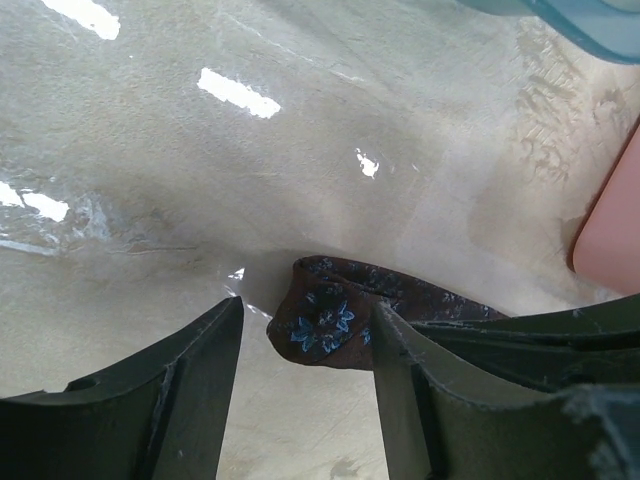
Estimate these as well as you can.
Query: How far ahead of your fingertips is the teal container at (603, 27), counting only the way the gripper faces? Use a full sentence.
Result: Along the gripper's pointing direction, the teal container at (603, 27) lies ahead of the fingertips by 3.7 centimetres.
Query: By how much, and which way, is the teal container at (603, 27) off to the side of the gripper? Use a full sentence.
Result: Relative to the jaws, the side-to-side position of the teal container at (603, 27) is 8.7 centimetres right.
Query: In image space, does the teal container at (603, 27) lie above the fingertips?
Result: Yes.
